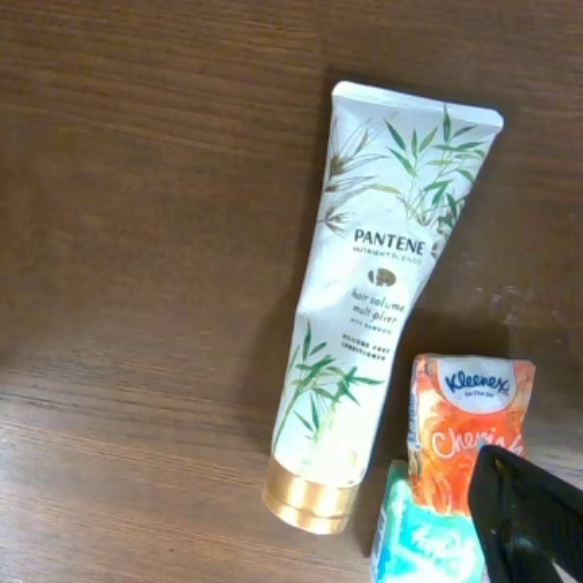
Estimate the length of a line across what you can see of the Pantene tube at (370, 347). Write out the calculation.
Real size ≈ 21.2 cm
Endpoints: (335, 531), (419, 97)
Size in pixels = sqrt((419 - 335)^2 + (531 - 97)^2) = 442 px
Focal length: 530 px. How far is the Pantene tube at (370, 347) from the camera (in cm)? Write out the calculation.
Distance from the camera = focal length * real size / size in pixels = 530 * 21.2 / 442 = 25.4 cm
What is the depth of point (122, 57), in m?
0.261
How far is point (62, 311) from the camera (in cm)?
29.9
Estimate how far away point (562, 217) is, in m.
0.253
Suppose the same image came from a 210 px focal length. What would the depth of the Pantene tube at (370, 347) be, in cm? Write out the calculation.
Distance from the camera = focal length * real size / size in pixels = 210 * 21.2 / 442 = 10.1 cm
